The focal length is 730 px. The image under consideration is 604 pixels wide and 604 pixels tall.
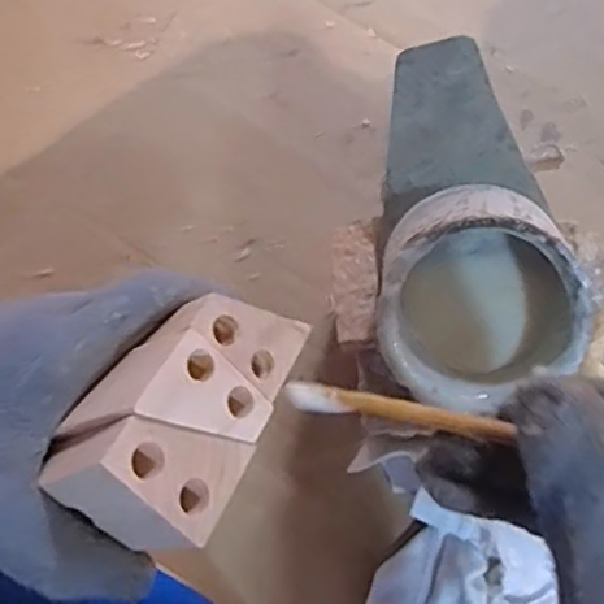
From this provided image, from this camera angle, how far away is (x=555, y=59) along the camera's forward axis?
502 millimetres

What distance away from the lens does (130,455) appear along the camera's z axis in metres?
0.216

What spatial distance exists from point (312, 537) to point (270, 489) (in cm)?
3.6

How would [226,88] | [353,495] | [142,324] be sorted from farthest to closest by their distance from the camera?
[226,88] > [353,495] > [142,324]

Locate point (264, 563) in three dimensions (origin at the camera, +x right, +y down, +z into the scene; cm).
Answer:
(-2.0, 14.7, 45.6)

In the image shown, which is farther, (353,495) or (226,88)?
(226,88)

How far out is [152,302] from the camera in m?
0.257

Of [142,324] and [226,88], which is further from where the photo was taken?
[226,88]

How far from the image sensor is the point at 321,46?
0.519 meters

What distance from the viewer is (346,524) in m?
0.451

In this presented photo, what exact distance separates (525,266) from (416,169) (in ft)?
0.219

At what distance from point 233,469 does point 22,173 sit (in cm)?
34.6

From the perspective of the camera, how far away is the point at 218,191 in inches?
19.58

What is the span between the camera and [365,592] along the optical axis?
443mm

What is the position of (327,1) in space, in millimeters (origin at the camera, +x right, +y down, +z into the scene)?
(20, -229, 526)

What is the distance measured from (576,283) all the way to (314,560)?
250mm

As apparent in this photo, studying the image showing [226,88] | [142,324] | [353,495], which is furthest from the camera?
[226,88]

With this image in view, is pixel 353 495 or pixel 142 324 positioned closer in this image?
pixel 142 324

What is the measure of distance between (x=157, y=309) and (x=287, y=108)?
29.0 cm

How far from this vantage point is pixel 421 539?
44.0 cm

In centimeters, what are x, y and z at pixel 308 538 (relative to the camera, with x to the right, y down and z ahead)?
(0.6, 13.3, 45.4)

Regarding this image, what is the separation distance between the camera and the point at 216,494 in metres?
0.229

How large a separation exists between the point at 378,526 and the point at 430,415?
0.894 feet
